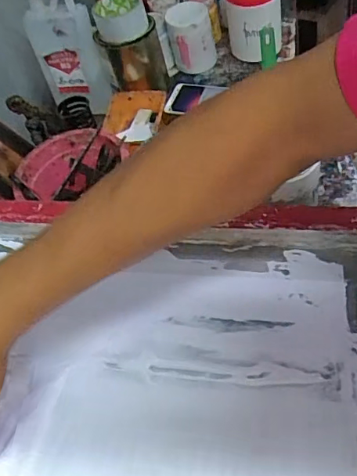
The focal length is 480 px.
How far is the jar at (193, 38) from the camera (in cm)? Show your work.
Edges: (183, 1), (199, 74)
Actual size ≈ 14.4 cm
Size in pixels = sqrt((199 - 183)^2 + (74 - 1)^2) = 75 px
Depth = focal length * actual size / size in pixels = 480 * 14.4 / 75 = 92.2 cm
